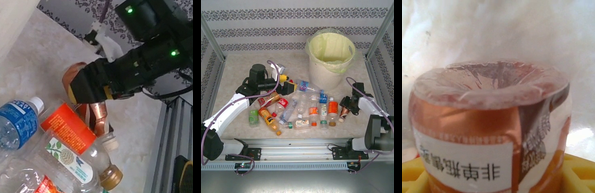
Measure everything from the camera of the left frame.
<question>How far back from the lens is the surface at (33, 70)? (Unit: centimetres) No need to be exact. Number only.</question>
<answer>53</answer>
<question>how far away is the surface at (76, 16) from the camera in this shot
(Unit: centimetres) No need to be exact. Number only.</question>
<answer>74</answer>
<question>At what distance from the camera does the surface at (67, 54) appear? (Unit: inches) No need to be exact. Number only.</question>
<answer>25</answer>
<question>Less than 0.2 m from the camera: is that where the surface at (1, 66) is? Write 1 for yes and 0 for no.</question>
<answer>0</answer>
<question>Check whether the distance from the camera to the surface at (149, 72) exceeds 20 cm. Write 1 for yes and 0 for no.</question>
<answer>1</answer>
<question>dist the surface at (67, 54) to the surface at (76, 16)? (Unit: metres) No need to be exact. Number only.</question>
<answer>0.17</answer>
